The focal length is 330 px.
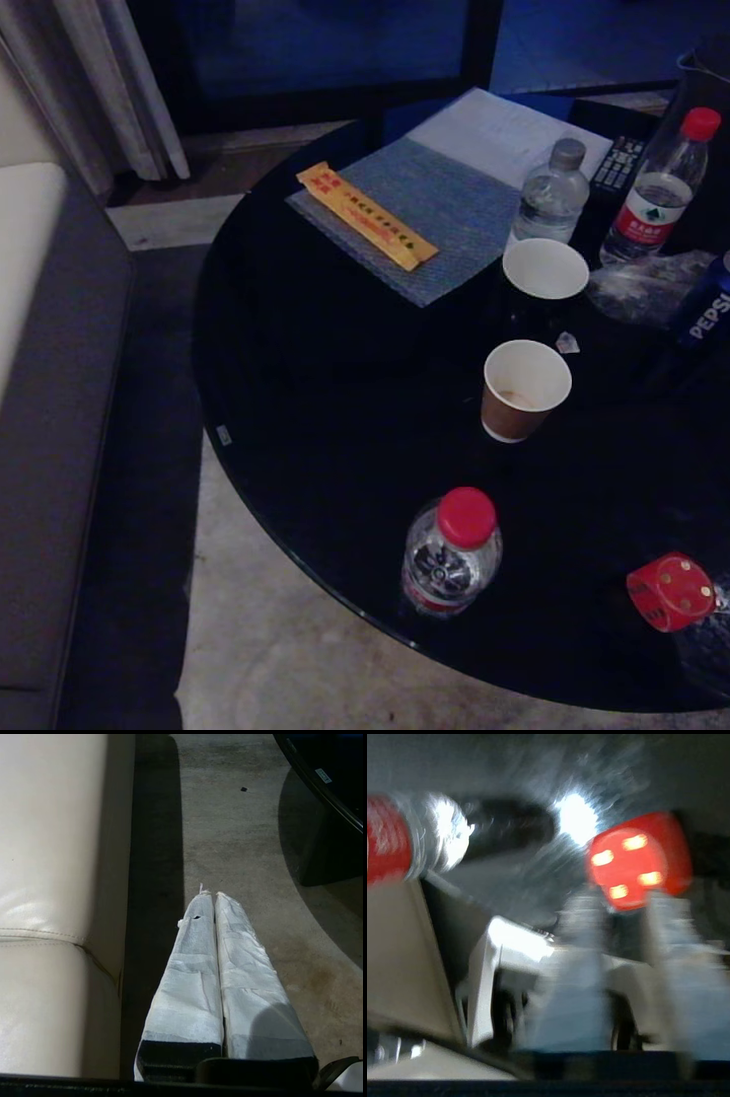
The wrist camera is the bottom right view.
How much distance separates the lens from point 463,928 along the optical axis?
1008mm

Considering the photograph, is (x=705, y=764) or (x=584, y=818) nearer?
(x=705, y=764)

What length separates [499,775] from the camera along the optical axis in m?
0.289

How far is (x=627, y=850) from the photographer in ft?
0.635

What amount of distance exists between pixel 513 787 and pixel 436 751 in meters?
0.097

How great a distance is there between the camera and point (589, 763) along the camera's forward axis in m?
0.240

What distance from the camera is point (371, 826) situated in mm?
237

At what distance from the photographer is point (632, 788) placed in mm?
226

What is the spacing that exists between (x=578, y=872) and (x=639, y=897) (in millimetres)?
86

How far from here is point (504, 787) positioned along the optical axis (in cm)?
28.9

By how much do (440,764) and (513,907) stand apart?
152mm

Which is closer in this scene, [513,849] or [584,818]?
[584,818]

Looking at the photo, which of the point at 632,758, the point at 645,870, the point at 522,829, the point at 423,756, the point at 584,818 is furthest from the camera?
the point at 423,756

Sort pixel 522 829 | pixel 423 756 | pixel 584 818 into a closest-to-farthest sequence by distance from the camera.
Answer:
1. pixel 584 818
2. pixel 522 829
3. pixel 423 756

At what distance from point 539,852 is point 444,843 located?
0.078 m

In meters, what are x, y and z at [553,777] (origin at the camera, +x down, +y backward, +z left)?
(-0.110, -0.260, -0.005)

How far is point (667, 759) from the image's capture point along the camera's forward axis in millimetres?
209

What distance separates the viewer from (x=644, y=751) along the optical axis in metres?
0.217

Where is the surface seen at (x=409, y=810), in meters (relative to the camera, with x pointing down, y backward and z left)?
(-0.081, -0.268, 0.106)

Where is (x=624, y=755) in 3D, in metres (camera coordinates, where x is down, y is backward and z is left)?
(-0.114, -0.224, -0.054)

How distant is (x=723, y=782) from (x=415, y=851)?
0.743ft

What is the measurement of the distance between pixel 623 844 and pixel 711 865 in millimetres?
68

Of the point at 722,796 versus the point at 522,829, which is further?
the point at 522,829
